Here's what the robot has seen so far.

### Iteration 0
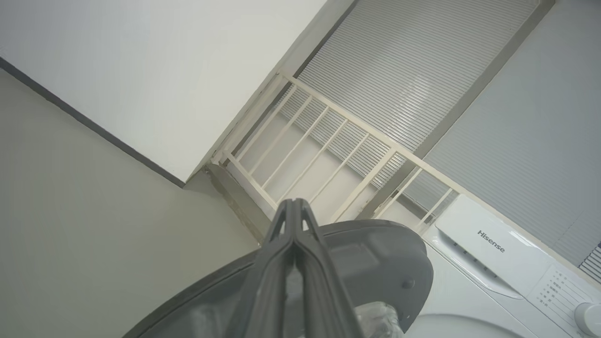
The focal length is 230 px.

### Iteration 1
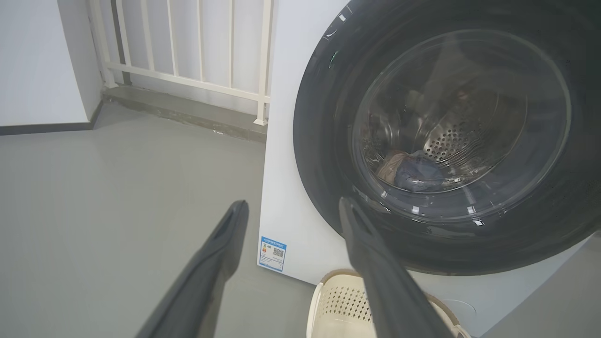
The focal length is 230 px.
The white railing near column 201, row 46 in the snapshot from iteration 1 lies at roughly 107 cm from the camera.

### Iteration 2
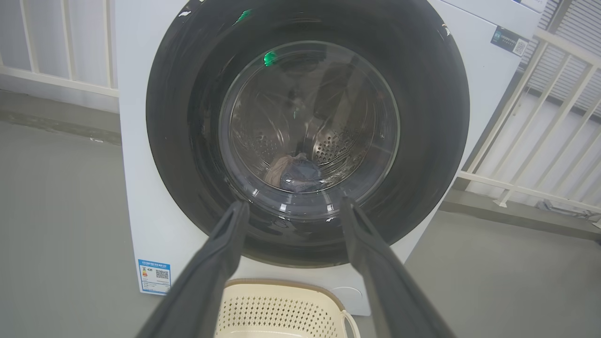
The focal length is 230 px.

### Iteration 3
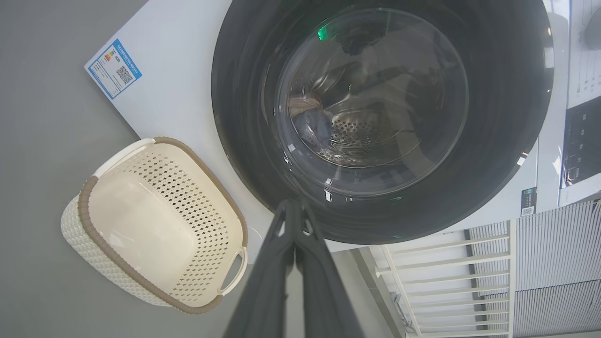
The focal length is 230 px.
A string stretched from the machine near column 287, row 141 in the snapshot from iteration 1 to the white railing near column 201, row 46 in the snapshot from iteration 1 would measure 94 cm.
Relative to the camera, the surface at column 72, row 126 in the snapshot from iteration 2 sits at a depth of 96 cm.
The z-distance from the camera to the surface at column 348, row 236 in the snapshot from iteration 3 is 45 cm.
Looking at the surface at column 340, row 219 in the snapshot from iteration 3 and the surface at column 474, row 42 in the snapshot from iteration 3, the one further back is the surface at column 340, row 219 in the snapshot from iteration 3.
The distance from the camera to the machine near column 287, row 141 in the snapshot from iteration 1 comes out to 42 cm.
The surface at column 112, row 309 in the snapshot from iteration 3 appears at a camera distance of 36 cm.
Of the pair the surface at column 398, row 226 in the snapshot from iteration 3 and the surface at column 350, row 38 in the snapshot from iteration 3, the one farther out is the surface at column 398, row 226 in the snapshot from iteration 3.
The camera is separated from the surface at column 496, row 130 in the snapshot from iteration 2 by 113 cm.
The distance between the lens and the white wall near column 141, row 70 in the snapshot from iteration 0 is 116 cm.
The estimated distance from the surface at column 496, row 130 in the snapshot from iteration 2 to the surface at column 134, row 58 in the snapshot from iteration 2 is 147 cm.
